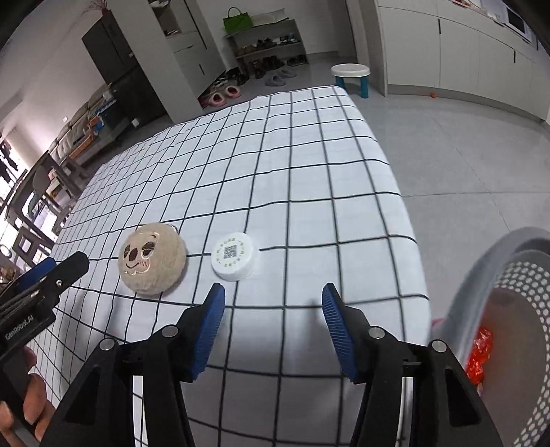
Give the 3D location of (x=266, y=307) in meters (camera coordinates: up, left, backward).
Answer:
(-0.058, 0.006, -0.145)

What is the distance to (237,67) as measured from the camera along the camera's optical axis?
2232mm

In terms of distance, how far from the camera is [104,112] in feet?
6.094

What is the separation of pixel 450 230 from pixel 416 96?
44.78 inches

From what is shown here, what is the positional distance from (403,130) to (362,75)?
0.483m

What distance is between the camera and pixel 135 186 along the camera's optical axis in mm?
316

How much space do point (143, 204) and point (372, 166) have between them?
293mm

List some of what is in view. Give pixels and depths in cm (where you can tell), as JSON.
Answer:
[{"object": "cap", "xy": [234, 257], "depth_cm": 16.4}, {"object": "red wrapper", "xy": [483, 353]}, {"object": "grey perforated basket", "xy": [506, 252]}, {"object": "plush", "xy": [151, 263], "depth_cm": 15.1}]

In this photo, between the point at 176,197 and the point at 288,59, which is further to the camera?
the point at 288,59

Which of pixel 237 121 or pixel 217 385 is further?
pixel 237 121

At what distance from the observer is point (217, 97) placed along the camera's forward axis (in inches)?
69.62

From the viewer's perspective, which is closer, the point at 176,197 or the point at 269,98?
the point at 176,197

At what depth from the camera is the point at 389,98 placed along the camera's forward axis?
44.95 inches

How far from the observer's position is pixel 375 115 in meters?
1.049

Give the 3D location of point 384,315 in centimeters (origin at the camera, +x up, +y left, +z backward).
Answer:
(-5.6, -6.8, -11.7)

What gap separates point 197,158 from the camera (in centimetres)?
30.1

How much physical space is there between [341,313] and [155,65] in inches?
84.47

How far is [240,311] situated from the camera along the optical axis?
0.149 meters
